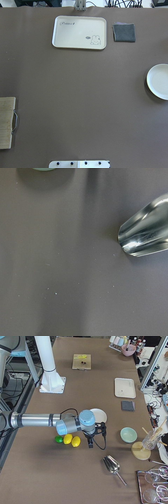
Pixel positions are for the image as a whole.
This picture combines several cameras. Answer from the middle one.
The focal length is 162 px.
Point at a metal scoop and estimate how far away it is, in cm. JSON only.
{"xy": [153, 231], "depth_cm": 31.2}
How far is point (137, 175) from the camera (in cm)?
34.4
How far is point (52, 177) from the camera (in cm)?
36.2
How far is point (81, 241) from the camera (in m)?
0.341
